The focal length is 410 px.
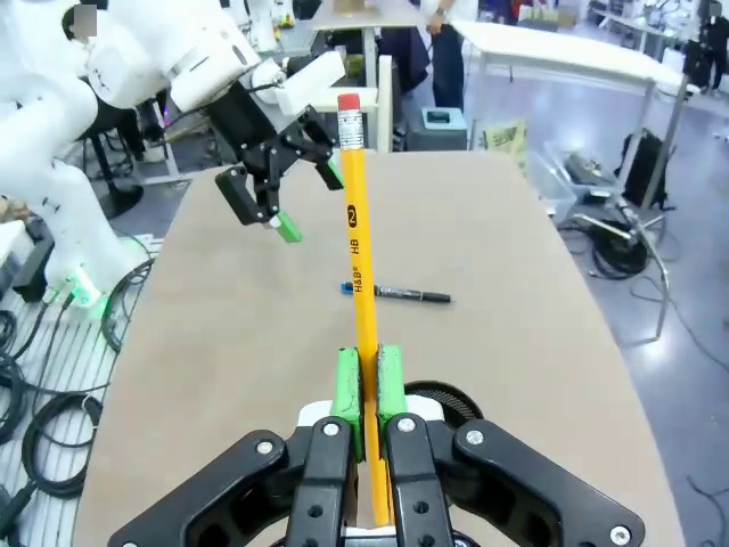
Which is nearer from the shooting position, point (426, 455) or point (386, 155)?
point (426, 455)

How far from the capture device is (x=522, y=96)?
10.373 feet

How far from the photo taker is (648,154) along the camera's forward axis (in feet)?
6.270

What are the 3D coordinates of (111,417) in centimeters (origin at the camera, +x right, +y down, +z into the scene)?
(-27.8, 14.8, 37.6)

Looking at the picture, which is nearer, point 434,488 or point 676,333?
point 434,488

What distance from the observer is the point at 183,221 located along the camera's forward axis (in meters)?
0.616

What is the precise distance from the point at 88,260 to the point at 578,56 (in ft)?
6.099

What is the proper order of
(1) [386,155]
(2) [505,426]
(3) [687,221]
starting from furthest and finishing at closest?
(3) [687,221], (1) [386,155], (2) [505,426]

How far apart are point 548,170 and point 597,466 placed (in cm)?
222.4

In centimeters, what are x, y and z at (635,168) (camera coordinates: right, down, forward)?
(160.4, -67.8, 202.6)

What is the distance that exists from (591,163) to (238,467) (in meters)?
2.618

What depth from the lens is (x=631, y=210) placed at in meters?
1.991

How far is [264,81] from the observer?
32.5 centimetres

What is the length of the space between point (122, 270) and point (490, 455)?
2.636 feet

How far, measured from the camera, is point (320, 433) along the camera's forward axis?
98 mm

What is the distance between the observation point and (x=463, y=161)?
71.1cm

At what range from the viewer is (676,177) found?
2372 millimetres

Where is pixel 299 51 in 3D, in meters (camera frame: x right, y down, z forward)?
(-0.331, -1.152, 1.832)

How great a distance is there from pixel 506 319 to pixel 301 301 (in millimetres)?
241

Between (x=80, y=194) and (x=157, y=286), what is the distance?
263 mm

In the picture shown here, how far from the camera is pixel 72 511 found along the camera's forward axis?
0.411m

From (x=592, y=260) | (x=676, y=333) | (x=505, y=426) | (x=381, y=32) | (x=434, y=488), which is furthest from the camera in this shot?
(x=381, y=32)

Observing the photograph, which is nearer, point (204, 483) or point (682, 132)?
point (204, 483)
